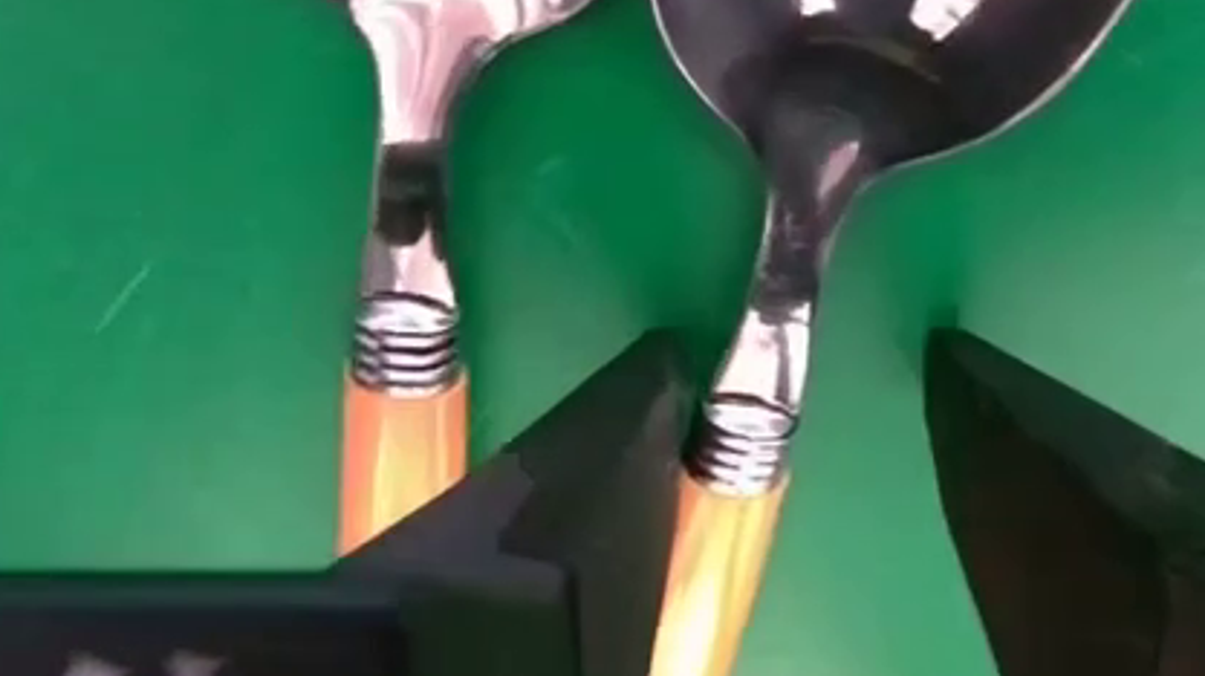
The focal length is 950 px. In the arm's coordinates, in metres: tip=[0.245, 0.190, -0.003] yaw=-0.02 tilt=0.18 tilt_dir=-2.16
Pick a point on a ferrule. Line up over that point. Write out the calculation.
Ferrule: pixel (744, 437)
Spot straight below the gripper: (828, 375)
Gap right in the picture ≈ -0.009 m
Gap up in the picture ≈ 0.000 m
Picture right, in the arm's axes = (cos(yaw), sin(yaw)) = (cos(-0.02), sin(-0.02)) = (1.000, -0.020)
Picture up, in the arm's axes = (-sin(yaw), cos(yaw)) = (0.020, 1.000)
Move = gap right × picture right + gap up × picture up = -0.009 × (1.000, -0.020) + 0.000 × (0.020, 1.000) = (-0.009, 0.000) m
New position = tip + move = (0.245, 0.190) + (-0.009, 0.000) = (0.236, 0.190) m
Length of the move = √((-0.009)² + 0.000²) = 0.009 m
Lined up already (within 0.02 m)? 0.009 < 0.02, so yes
